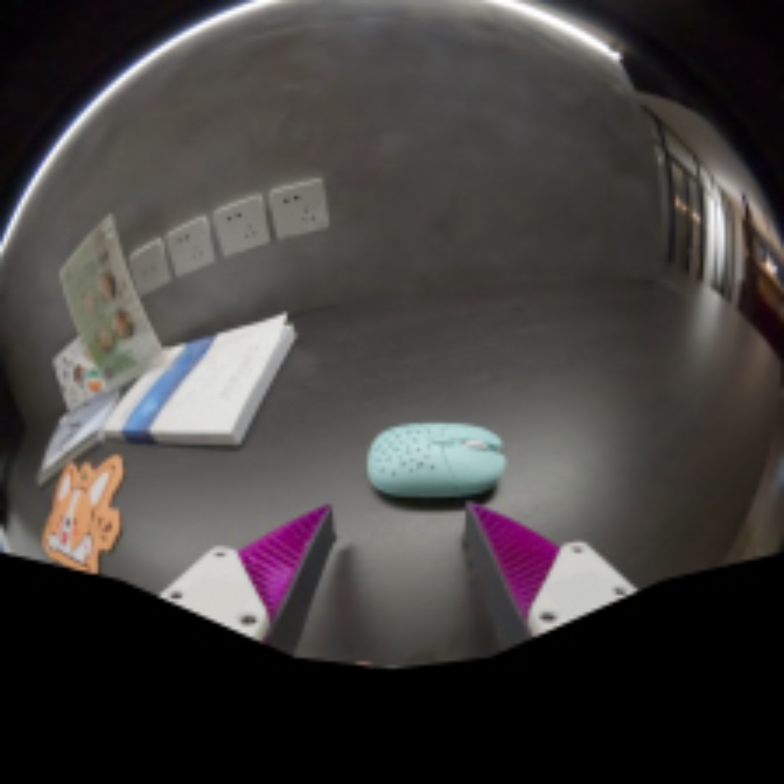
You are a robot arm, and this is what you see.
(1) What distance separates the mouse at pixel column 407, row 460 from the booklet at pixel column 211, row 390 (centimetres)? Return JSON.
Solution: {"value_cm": 26.3}
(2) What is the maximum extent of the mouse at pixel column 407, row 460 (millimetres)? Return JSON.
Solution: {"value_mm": 100}
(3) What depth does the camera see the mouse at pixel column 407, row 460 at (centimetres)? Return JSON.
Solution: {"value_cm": 21.2}
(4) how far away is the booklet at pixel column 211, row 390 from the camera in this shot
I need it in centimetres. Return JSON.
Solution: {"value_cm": 32.7}
